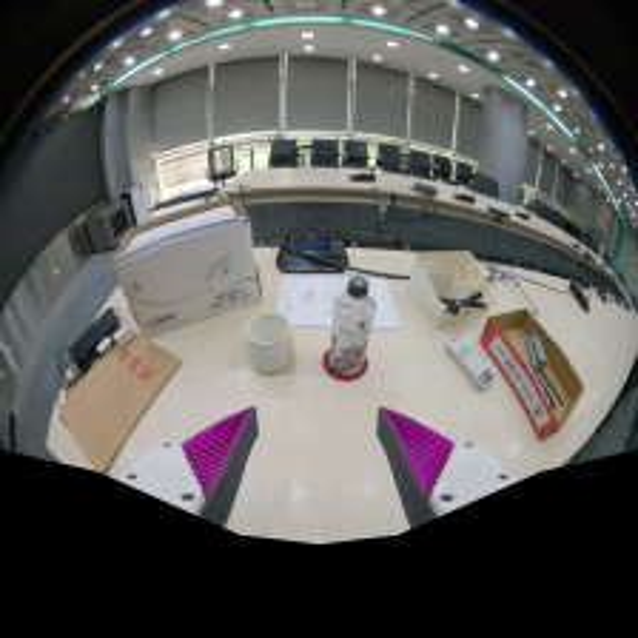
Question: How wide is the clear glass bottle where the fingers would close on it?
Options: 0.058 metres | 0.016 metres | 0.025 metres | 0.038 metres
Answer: 0.058 metres

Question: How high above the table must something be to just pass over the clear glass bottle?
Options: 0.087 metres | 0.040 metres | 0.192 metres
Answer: 0.192 metres

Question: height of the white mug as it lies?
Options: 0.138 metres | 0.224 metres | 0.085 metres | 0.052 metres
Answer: 0.085 metres

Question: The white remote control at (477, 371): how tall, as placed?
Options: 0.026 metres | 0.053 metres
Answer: 0.026 metres

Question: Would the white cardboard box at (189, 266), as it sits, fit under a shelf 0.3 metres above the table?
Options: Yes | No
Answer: Yes

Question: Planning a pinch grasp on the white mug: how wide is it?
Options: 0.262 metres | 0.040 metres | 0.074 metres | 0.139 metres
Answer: 0.074 metres

